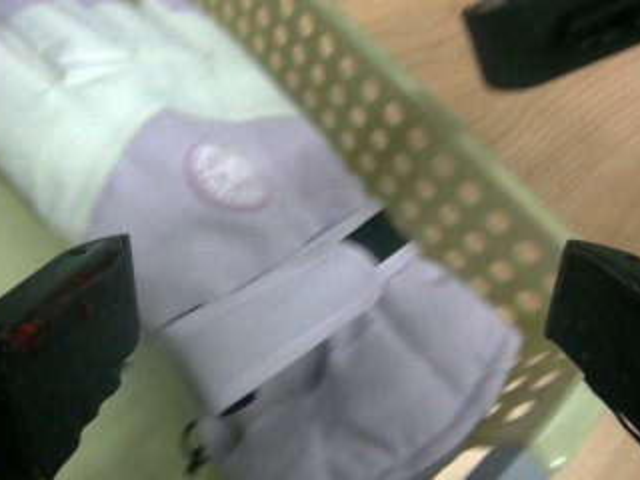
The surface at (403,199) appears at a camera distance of 0.191 metres.
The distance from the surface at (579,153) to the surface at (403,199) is 0.177 metres.
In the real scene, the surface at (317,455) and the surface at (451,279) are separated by 0.076 metres, point to point.
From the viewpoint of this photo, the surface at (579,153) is 0.296 metres away.
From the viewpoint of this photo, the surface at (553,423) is 0.117 metres away.
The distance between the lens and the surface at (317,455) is 0.124 metres.
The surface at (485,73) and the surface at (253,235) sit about 0.078 metres from each other.
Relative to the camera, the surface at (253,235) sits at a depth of 0.136 metres.
